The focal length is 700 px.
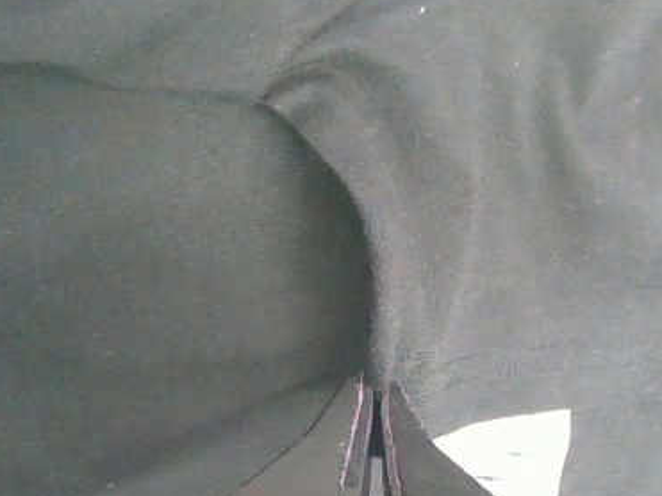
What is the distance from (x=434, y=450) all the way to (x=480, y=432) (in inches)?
3.70

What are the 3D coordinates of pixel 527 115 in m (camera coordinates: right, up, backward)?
(0.046, 0.031, -0.164)

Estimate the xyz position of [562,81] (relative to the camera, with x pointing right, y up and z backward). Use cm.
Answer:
(5.5, 3.9, -16.5)

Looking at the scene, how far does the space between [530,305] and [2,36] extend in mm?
130

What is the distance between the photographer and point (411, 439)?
104mm

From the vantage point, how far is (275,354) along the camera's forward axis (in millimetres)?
153

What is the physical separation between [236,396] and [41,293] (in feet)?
0.148

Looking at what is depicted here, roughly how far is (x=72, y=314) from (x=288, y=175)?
0.050 m

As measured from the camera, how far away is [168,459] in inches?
5.86

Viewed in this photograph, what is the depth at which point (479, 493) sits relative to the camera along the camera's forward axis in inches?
3.32

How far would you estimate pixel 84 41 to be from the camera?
12.3 centimetres

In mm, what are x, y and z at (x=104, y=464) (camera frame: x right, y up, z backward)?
(-47, -45, -146)

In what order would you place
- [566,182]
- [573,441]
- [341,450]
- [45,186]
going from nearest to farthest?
[341,450] < [45,186] < [566,182] < [573,441]

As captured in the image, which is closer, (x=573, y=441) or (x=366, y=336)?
(x=366, y=336)

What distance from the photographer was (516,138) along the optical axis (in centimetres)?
16.5

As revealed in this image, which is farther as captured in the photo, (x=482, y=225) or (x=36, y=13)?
(x=482, y=225)

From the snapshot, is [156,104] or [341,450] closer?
[341,450]

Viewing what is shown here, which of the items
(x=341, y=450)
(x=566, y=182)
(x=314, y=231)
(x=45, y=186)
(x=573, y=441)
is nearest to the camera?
(x=341, y=450)

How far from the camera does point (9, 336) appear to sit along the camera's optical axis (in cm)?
13.3

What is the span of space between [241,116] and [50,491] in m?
0.085

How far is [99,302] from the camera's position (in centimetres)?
13.8

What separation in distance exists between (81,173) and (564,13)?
11.0cm

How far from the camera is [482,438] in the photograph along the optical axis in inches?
7.42
